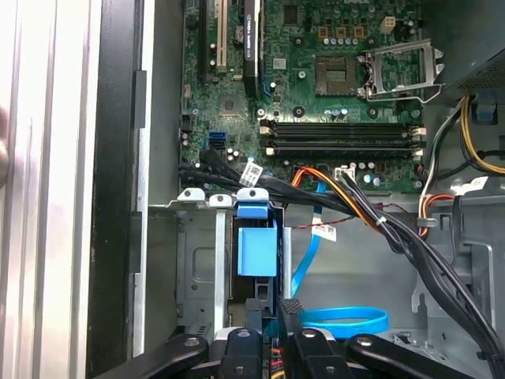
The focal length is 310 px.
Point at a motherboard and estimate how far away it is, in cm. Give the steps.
Pixel: (278, 74)
Endpoints: (181, 96), (417, 96)
Size in the image = 417 - 181 = 236 px
True size ≈ 23.3 cm
Depth = focal length × true size / size in the image = 310 × 23.3 / 236 = 30.6 cm
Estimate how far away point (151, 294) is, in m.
0.237
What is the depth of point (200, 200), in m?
0.172
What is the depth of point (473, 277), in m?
0.305
